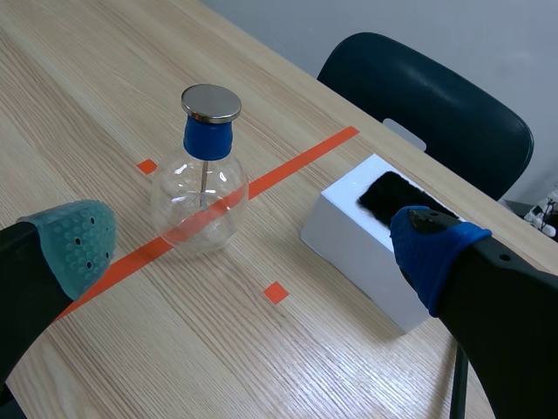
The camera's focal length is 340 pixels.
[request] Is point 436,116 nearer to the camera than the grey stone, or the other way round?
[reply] Not in view.
[request] How far is the flask from me, looking through this camera?
[reply] 11.6 inches.
